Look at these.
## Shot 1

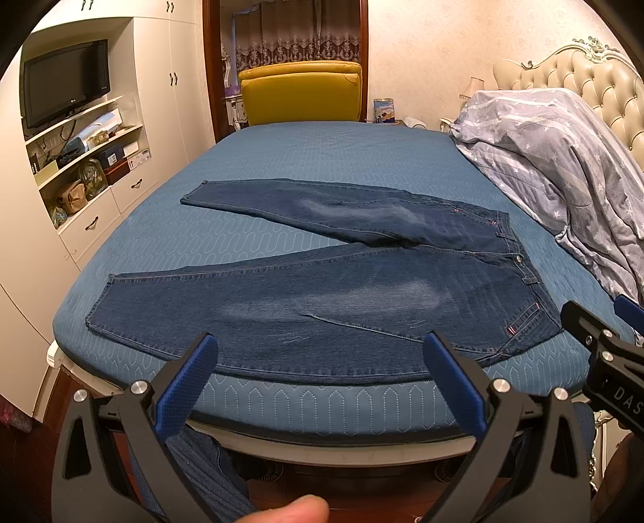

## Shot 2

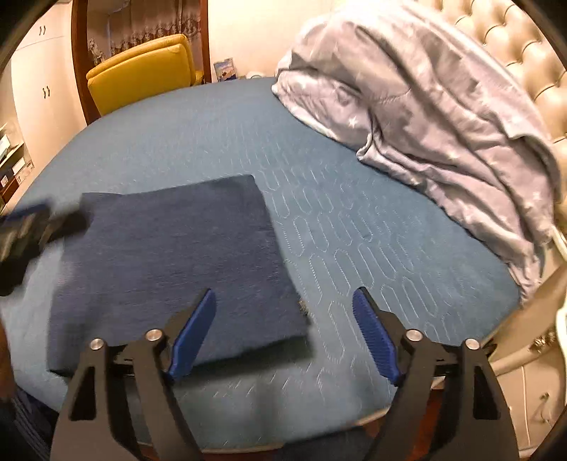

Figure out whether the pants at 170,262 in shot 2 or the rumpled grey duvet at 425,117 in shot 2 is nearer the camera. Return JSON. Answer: {"estimate": "pants"}
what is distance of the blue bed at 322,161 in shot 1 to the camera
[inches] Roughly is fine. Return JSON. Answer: {"estimate_in": 35}
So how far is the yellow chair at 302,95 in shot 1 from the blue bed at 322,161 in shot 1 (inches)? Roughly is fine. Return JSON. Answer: {"estimate_in": 38}
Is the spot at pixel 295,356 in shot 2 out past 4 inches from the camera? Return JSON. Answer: {"estimate": true}
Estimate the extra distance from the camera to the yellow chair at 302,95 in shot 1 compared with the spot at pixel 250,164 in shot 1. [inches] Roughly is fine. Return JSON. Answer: {"estimate_in": 20}
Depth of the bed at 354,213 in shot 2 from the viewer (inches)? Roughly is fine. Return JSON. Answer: {"estimate_in": 13}
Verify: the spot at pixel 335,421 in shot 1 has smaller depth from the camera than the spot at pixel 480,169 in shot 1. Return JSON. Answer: {"estimate": true}
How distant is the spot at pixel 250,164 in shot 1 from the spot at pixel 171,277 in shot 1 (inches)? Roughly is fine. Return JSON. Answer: {"estimate_in": 25}
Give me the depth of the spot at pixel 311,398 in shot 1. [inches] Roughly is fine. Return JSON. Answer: {"estimate_in": 11}
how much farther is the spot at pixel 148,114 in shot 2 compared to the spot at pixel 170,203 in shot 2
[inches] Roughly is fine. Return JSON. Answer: {"estimate_in": 19}
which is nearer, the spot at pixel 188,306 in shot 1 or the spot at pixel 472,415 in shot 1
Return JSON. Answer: {"estimate": "spot at pixel 472,415 in shot 1"}
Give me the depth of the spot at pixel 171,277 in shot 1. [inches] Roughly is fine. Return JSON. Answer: {"estimate_in": 17}
